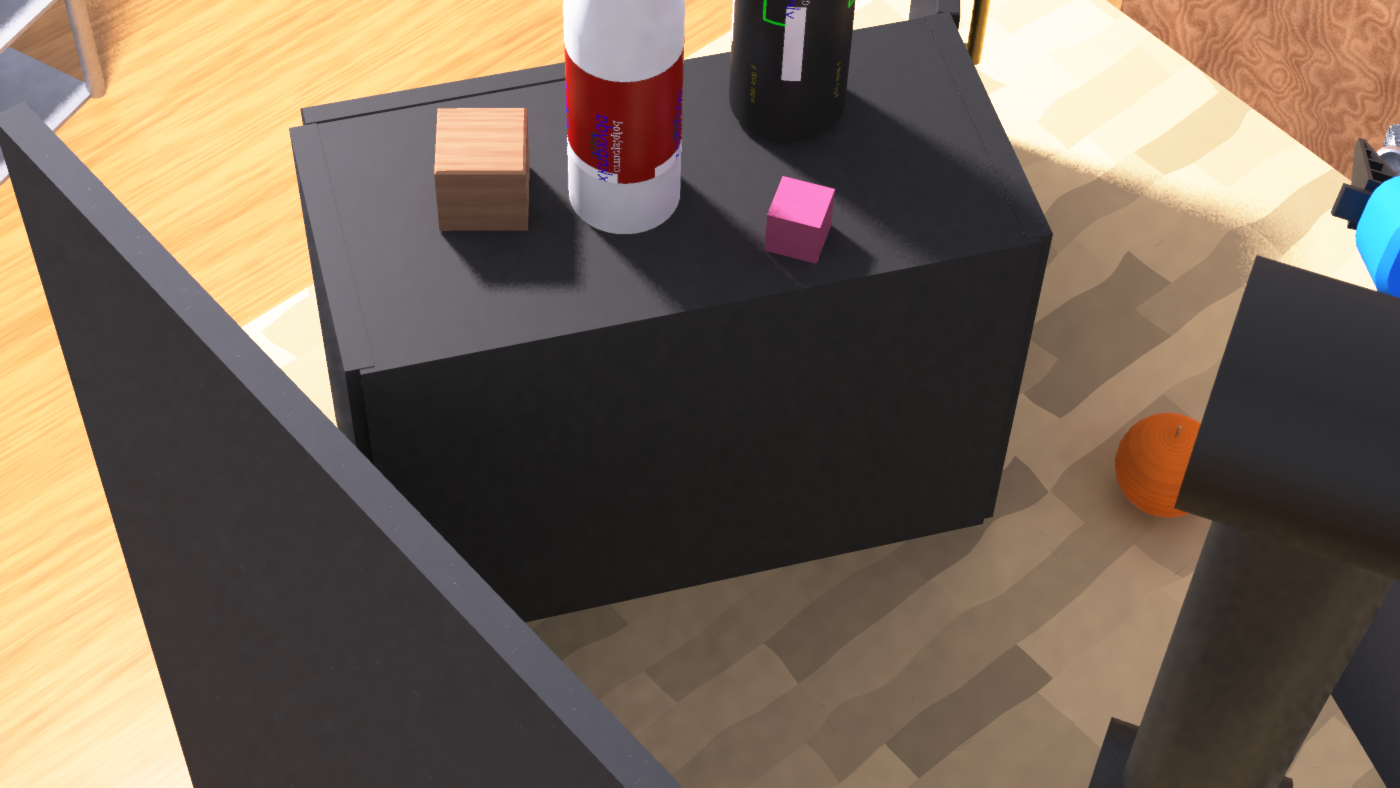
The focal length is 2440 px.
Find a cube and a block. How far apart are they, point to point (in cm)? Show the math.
Cube: pixel (482, 169), depth ≈ 125.8 cm
Block: pixel (799, 219), depth ≈ 126.7 cm
Gap in the image plane ≈ 16.6 cm
Depth gap = 126.7 - 125.8 = 0.9 cm
Total distance = √(gap in the image plane² + depth gap²) = √(16.6² + 0.9²) = 16.6 cm
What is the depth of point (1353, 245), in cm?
165.9
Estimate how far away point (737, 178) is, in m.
1.322
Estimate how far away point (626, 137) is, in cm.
123.6
